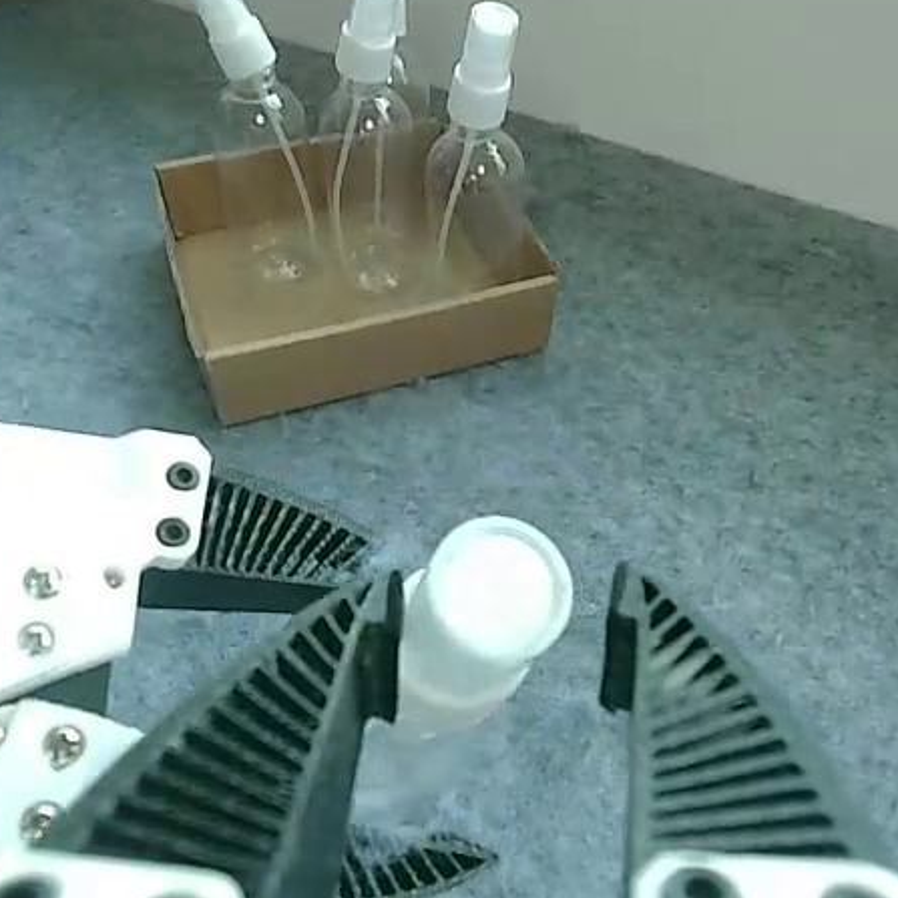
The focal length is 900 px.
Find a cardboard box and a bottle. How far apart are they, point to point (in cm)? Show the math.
Cardboard box: at (272, 356), depth ≈ 35.7 cm
Bottle: at (262, 115), depth ≈ 38.5 cm
Offset in the image plane ≈ 10.5 cm
Depth offset = 38.5 - 35.7 = 2.8 cm
Distance = √(offset in the image plane² + depth offset²) = √(10.5² + 2.8²) = 10.9 cm
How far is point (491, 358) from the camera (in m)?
0.404
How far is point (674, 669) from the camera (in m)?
0.098
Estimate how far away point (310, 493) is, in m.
0.355
